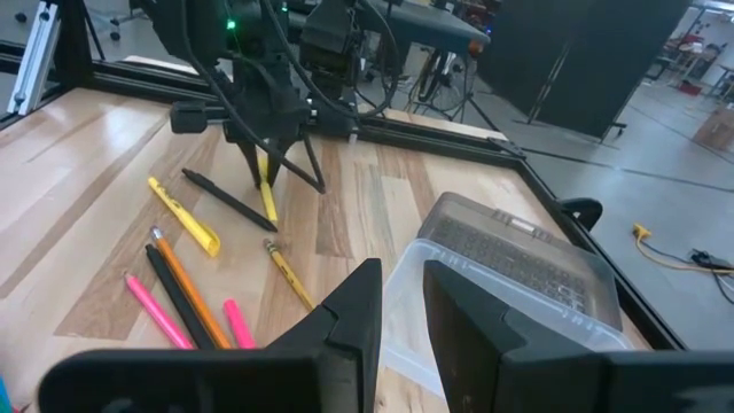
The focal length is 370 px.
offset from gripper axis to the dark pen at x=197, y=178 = Left: 0.21m, then down: 0.06m.
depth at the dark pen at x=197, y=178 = 0.43m.
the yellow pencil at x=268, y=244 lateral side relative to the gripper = Left.
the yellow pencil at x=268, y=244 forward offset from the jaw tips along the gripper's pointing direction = 0.24m.
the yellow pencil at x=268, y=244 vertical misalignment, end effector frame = Down: 0.11m.
